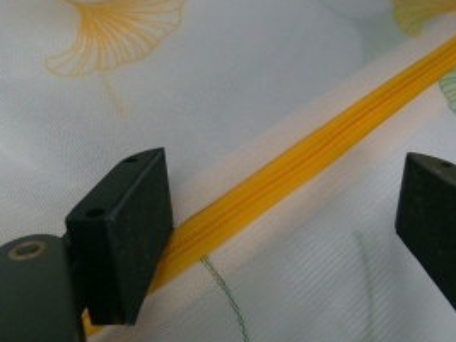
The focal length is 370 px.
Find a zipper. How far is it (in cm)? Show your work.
Pixel: (325, 144)
Edge pixels: (340, 113), (360, 141)
Size in pixels = sqrt((360 - 340)^2 + (141 - 113)^2) = 34 px
Actual size: about 1.1 cm
Distance = focal length * actual size / size in pixels = 370 * 1.1 / 34 = 12.0 cm
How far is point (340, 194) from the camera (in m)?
0.114
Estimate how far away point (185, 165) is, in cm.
11.1
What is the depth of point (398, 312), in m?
0.106
